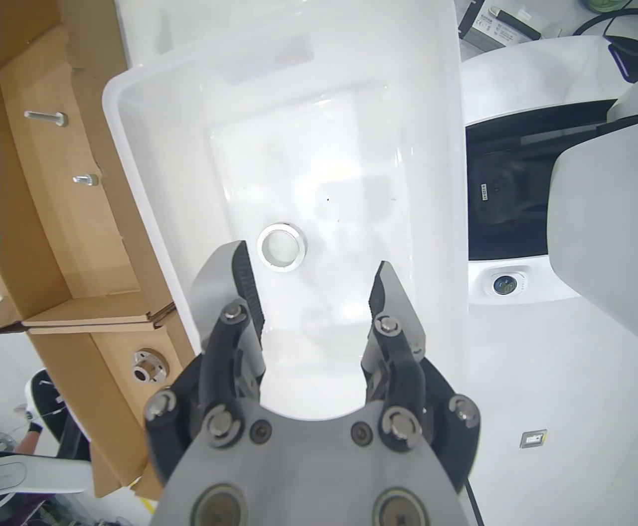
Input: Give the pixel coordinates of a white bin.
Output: (149, 164)
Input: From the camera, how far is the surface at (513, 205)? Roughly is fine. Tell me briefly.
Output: Depth: 55cm.
